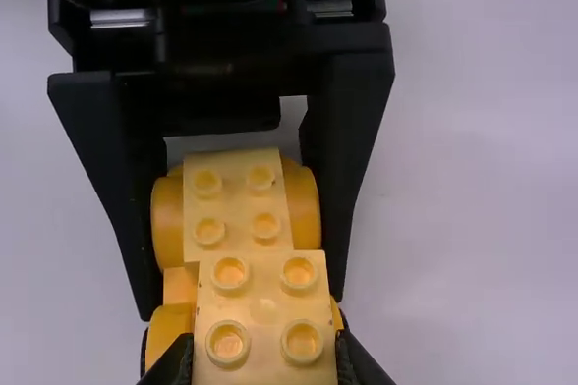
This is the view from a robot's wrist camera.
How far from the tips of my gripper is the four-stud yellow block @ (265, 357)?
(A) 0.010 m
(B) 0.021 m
(A) 0.010 m
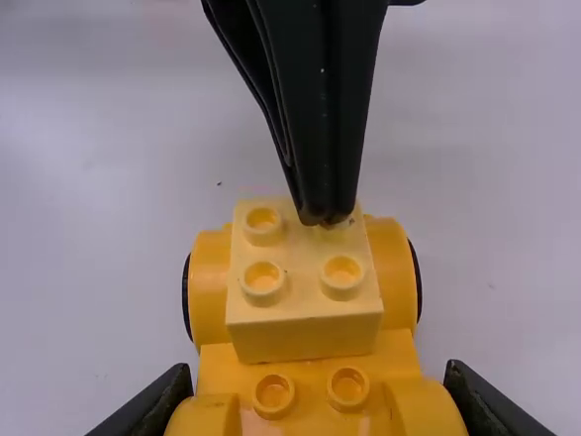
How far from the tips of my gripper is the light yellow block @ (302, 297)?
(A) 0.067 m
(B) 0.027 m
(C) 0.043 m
(B) 0.027 m
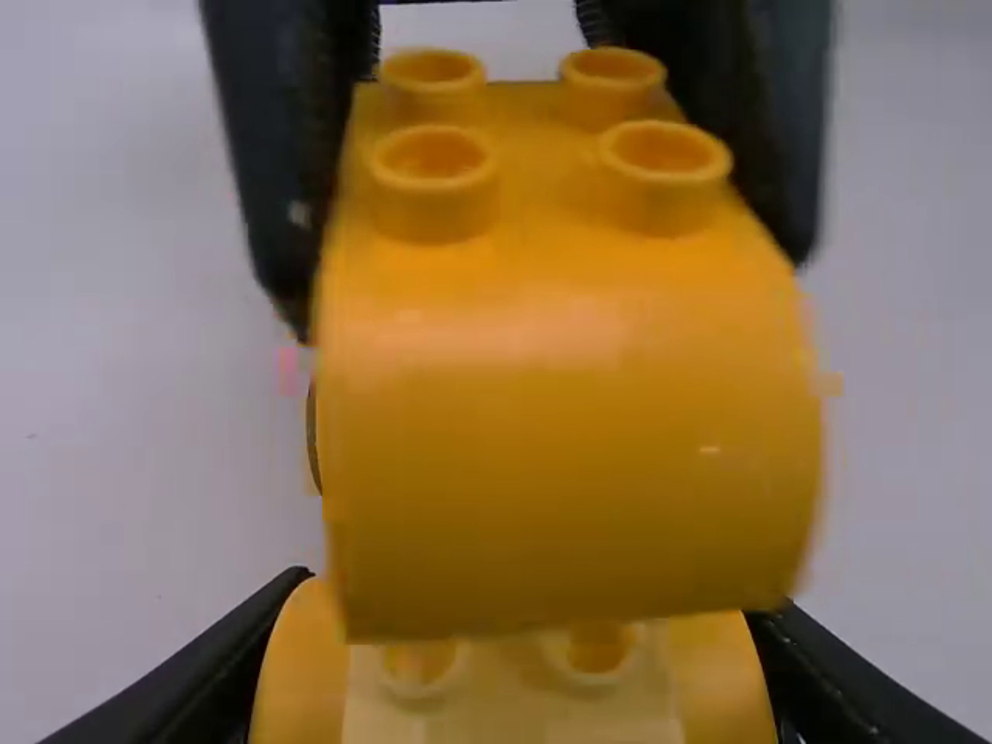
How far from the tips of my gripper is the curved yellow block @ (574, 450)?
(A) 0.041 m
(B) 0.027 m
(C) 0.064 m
(C) 0.064 m
